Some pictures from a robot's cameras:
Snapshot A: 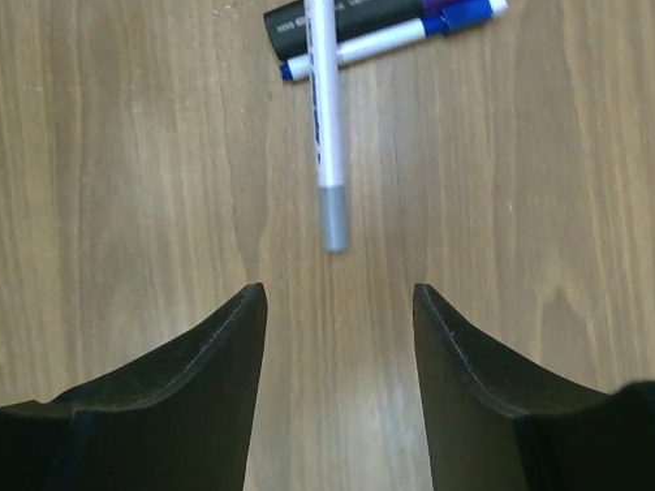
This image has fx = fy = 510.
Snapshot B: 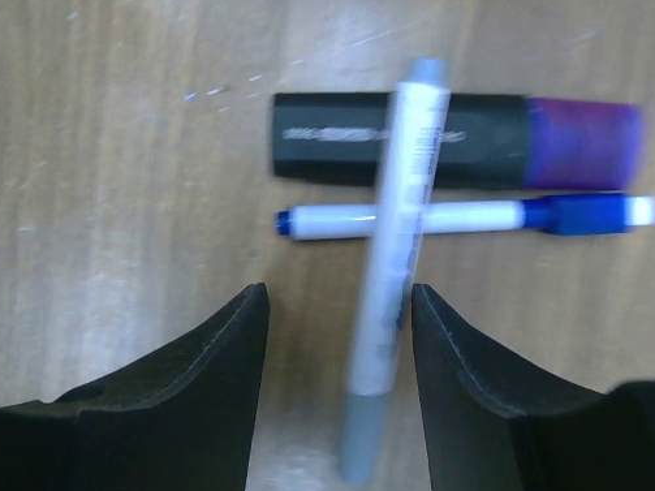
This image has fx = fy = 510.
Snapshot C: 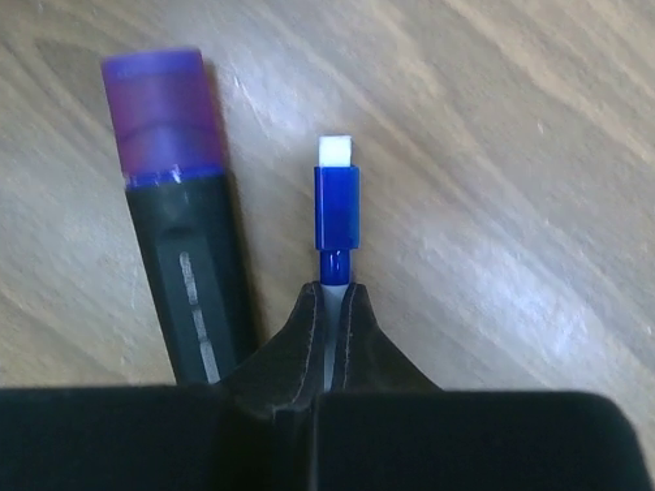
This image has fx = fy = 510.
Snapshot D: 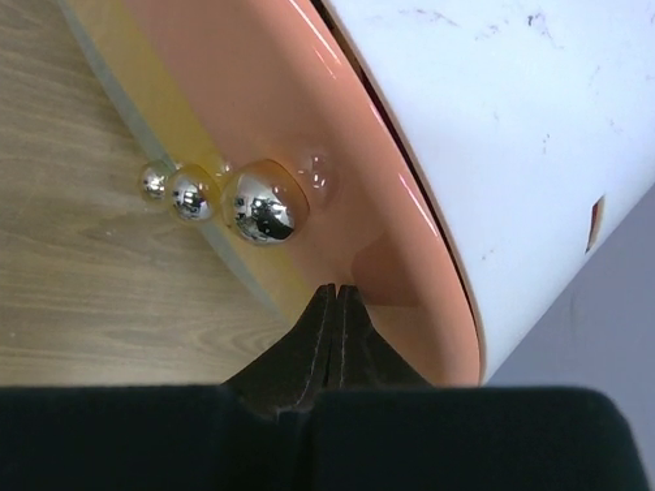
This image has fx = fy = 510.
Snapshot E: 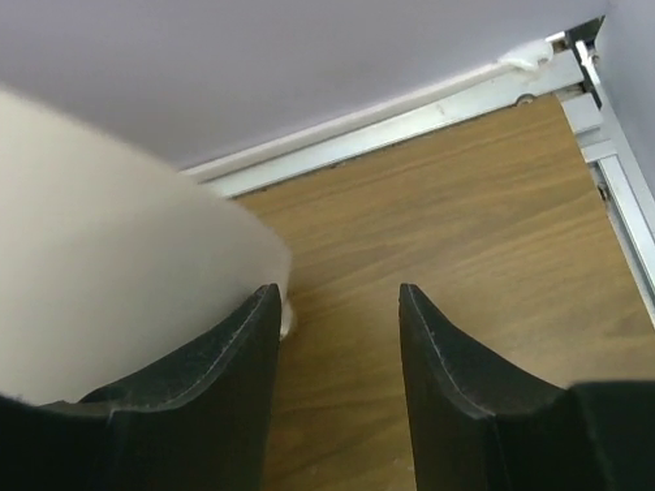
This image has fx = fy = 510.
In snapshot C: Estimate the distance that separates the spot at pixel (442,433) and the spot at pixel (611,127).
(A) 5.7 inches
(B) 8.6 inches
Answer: A
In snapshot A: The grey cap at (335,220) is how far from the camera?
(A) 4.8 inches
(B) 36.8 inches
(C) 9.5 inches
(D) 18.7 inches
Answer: C
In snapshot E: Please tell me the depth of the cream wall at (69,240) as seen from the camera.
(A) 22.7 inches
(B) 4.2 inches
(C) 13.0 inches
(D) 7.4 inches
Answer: B
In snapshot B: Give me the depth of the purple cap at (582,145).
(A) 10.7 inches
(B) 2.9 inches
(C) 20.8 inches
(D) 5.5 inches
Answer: D
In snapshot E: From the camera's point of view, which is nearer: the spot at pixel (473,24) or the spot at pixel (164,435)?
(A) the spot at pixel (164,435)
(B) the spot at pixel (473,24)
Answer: A
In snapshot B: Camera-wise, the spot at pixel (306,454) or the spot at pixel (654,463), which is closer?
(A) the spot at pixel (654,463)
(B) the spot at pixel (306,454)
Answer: A
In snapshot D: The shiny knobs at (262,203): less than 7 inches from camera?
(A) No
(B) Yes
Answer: B
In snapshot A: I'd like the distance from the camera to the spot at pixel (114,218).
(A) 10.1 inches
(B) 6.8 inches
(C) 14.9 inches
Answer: A
